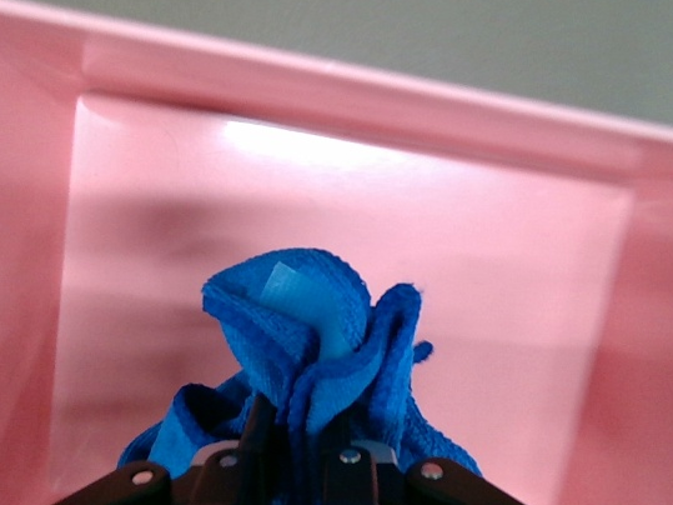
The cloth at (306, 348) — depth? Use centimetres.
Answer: 13cm.
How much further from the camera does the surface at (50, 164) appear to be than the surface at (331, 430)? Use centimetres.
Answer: 9cm.
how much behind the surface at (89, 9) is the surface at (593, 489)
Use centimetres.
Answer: 5cm.
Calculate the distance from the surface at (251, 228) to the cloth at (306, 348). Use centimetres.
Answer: 12cm.
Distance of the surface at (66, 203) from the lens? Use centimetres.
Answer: 23cm.
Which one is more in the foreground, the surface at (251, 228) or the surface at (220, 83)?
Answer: The surface at (220, 83).
